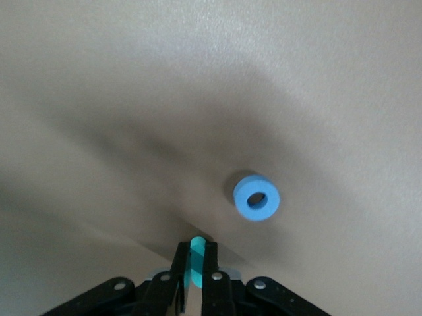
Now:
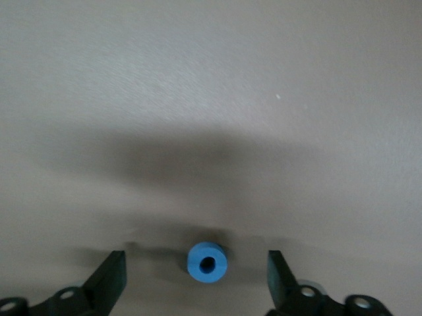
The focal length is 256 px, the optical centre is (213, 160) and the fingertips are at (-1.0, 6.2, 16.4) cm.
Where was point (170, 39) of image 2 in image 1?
out of view
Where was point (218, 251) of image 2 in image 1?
[270, 185]
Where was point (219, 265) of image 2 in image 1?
[271, 201]
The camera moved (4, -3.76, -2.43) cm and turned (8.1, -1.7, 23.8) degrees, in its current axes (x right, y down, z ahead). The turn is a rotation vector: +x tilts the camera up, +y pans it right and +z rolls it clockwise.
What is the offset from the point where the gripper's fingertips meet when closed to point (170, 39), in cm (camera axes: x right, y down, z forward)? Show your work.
Same point in image 1: out of view, so can't triangulate
Estimated depth ≈ 14.5 cm
Right of the camera = (x - centre x) × depth / focal length = (170 - 213) × 14.5 / 256 = -2.4 cm
Down from the camera = (y - centre y) × depth / focal length = (39 - 160) × 14.5 / 256 = -6.9 cm
From the fingertips = (right, down, depth) - fingertips = (-2.4, -6.9, 14.5) - (-1.0, 6.2, 16.4) = (-1.4, -13.1, -1.9) cm
Between the fingers? no
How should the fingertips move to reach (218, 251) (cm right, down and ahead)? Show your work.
Same point in image 1: (270, 185)
Lens distortion: small
Corrected for the turn = (270, 185) rotated by (-8.1, 1.7, -23.8) degrees = (292, 194)
Parallax in x = 292 - 218 = 74 px
Pixels from centre = 292 - 213 = 79 px
Depth = (focal length × move right - pixels from centre × move ahead) / parallax = (256 × 4 - 79 × (-2.43)) / 74 = (1024 - (-191.97)) / 74 = 1215.97 / 74 = 16.4 cm
Right of the camera = (x - centre x) × depth / focal length = (218 - 213) × 16.4 / 256 = 0.3 cm
Down from the camera = (y - centre y) × depth / focal length = (251 - 160) × 16.4 / 256 = 5.8 cm
From the fingertips = (right, down, depth) - fingertips = (0.3, 5.8, 16.4) - (-1.0, 6.2, 16.4) = (1.3, -0.4, 0.0) cm
Between the fingers? yes
